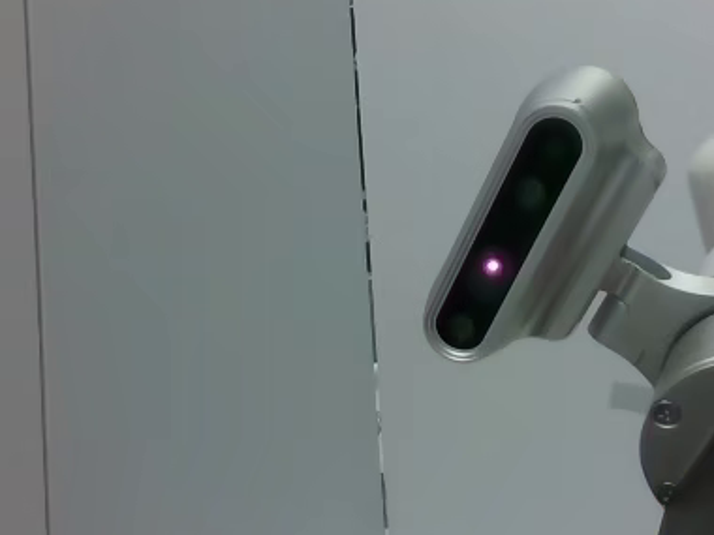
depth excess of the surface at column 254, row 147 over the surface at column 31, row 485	23.5 centimetres
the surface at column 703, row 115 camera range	85.1 centimetres
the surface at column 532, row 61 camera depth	90.0 centimetres
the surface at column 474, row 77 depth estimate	91.6 centimetres
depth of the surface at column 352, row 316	91.4 centimetres
